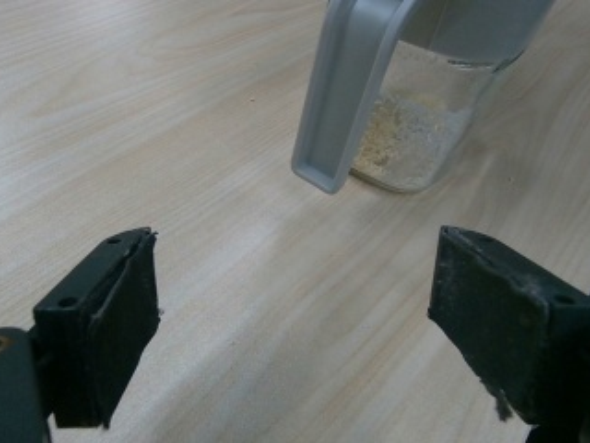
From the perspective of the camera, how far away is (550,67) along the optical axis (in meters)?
0.291

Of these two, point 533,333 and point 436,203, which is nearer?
point 533,333

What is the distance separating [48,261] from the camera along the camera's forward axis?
5.67 inches

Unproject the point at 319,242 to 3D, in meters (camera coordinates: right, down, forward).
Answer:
(0.010, 0.009, 0.168)

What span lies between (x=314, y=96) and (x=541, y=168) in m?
0.148

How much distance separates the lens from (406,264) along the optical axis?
167 millimetres

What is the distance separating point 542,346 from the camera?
6.9 cm

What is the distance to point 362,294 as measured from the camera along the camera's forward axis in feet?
0.510

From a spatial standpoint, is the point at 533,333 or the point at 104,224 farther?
the point at 104,224

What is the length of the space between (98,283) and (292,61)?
0.218m

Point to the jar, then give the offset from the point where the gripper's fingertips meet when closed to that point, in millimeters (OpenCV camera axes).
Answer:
[428, 120], offset (51, -46, 45)

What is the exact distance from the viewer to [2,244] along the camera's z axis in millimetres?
145

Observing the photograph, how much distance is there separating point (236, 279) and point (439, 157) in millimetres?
101

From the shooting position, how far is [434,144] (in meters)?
0.169

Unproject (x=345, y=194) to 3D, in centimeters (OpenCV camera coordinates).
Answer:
(2.3, -1.2, 18.7)

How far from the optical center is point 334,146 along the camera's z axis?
0.142m

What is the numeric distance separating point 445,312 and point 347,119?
0.069 metres
